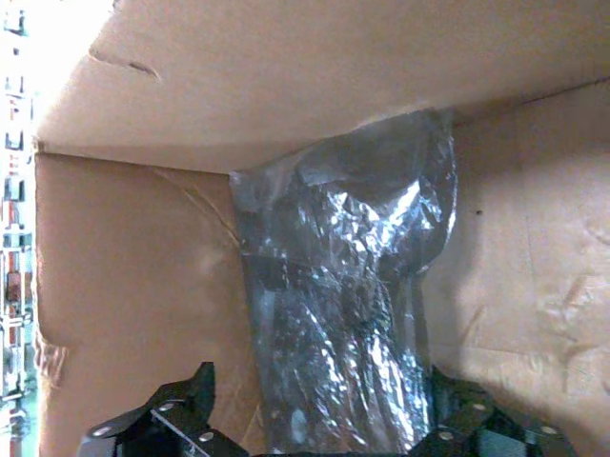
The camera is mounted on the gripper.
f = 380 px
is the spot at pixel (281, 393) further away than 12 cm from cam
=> Yes.
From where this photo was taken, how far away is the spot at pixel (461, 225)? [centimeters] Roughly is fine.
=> 19
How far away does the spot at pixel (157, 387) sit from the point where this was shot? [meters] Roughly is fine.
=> 0.22
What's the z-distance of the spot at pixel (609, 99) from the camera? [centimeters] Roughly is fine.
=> 15
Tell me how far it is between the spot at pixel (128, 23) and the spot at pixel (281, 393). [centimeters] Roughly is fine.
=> 23
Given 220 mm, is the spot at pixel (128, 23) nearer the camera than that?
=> Yes.
